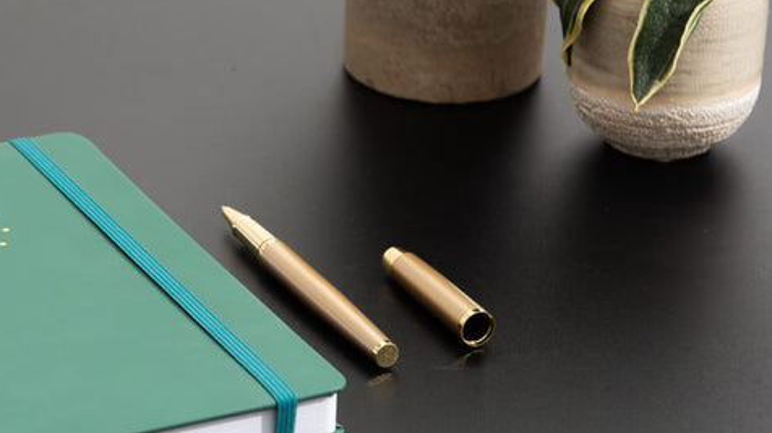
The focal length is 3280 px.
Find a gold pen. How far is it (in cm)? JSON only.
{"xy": [313, 289], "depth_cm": 122.5}
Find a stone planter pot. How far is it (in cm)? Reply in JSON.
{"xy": [694, 77], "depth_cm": 129.7}
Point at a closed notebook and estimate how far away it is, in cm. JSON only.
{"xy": [4, 328], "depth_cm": 117.8}
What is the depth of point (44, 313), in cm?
118.7
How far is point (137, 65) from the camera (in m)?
1.430
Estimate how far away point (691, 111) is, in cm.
130.4
